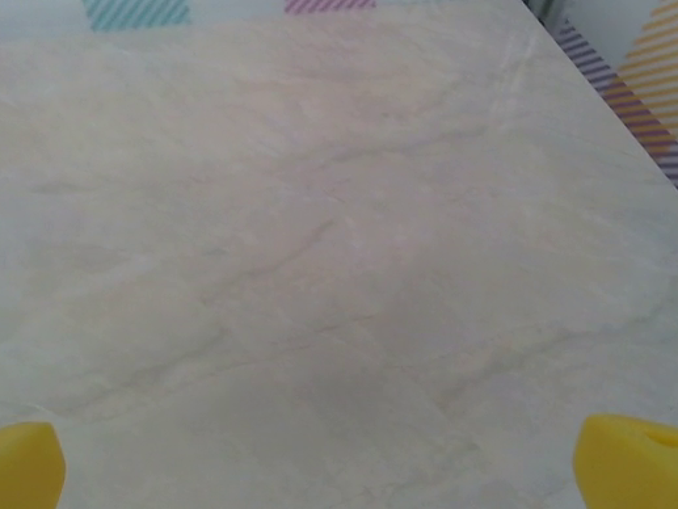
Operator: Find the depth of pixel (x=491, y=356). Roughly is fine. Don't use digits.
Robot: Eleven inches
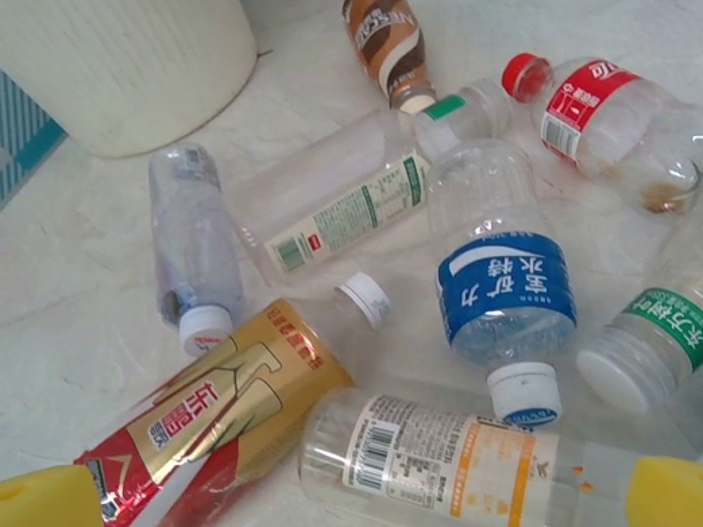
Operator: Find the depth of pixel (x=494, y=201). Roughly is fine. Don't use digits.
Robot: Eleven inches
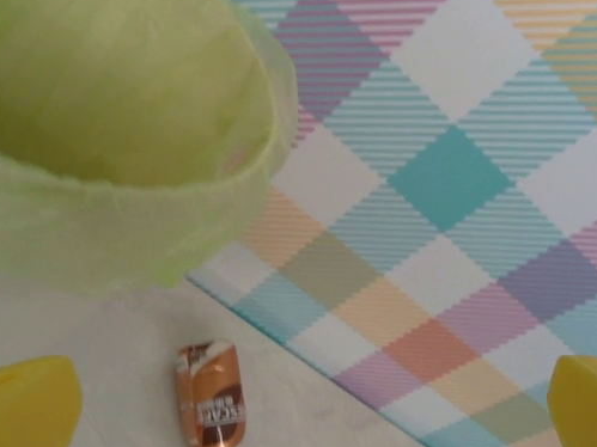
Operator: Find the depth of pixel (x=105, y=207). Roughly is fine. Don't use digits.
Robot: Six inches
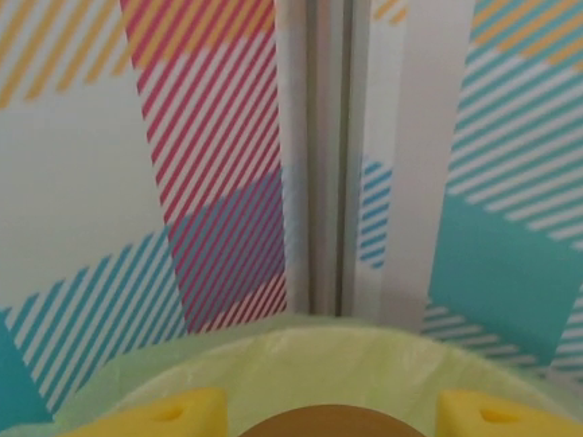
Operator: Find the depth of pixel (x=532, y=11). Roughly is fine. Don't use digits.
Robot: Nine inches
